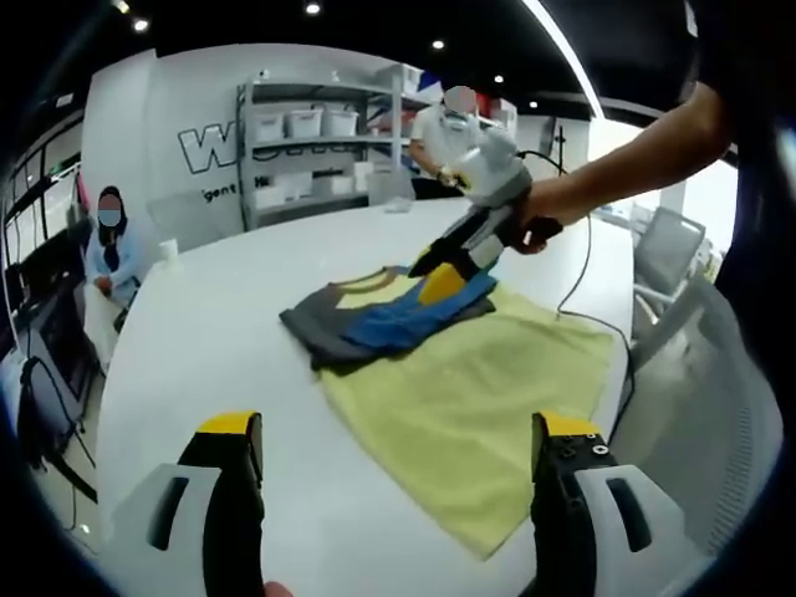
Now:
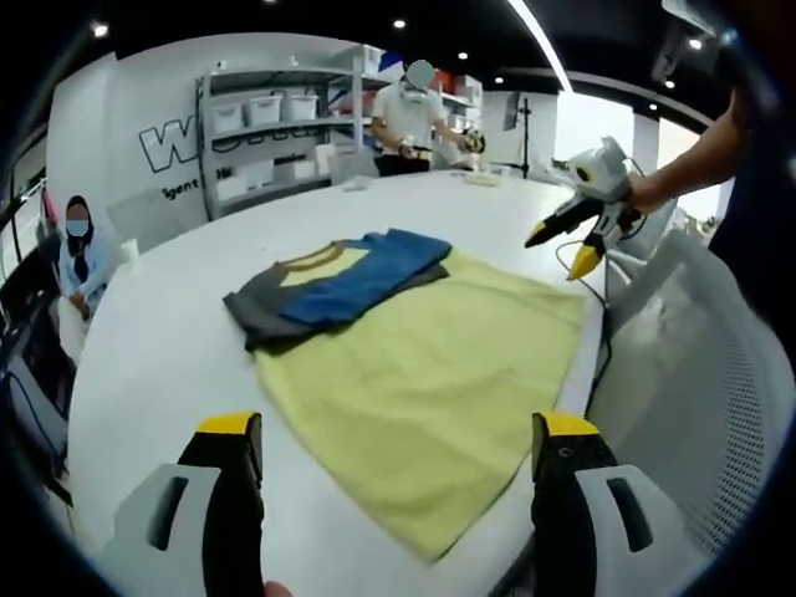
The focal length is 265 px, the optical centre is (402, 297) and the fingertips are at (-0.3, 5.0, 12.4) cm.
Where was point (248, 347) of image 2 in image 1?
[314, 366]
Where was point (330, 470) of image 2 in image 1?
[398, 481]
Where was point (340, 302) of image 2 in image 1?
[400, 330]
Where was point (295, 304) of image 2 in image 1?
[355, 327]
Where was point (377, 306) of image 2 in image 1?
[434, 336]
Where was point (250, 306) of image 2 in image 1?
[310, 325]
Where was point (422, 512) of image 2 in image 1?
[478, 516]
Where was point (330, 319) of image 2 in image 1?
[393, 345]
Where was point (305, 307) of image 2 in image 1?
[367, 332]
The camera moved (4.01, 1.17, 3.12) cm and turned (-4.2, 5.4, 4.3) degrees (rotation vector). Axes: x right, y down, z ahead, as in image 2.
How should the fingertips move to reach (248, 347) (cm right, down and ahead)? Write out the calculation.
Match in image 1: (314, 366)
Lens distortion: too large to triangulate
Estimated depth ≈ 23.0 cm
Right of the camera ≈ -15.6 cm
Down from the camera ≈ 5.0 cm
Offset = (right, down, depth) − fingertips = (-15.6, 5.0, 23.0) − (-0.3, 5.0, 12.4) = (-15.3, 0.0, 10.6) cm
Between the fingers? no
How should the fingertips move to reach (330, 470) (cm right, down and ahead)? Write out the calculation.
Match in image 1: (398, 481)
Lens distortion: too large to triangulate
Estimated depth ≈ 14.9 cm
Right of the camera ≈ -5.0 cm
Down from the camera ≈ 11.9 cm
Offset = (right, down, depth) − fingertips = (-5.0, 11.9, 14.9) − (-0.3, 5.0, 12.4) = (-4.7, 6.9, 2.5) cm
Between the fingers? no
